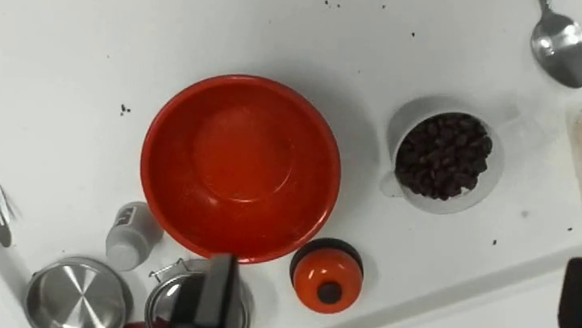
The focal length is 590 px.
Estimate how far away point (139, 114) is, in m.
0.52
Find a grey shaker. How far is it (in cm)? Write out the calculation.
Location: (130, 239)
Endpoints: (114, 223), (151, 251)
Size in the image = √((151 - 114)² + (251 - 223)²) = 46 px
Real size ≈ 4.1 cm
Distance = focal length · real size / size in the image = 590 · 4.1 / 46 = 52.6 cm
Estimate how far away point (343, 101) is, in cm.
51.3
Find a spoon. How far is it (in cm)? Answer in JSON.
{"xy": [560, 50], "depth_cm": 47.8}
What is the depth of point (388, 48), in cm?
49.5
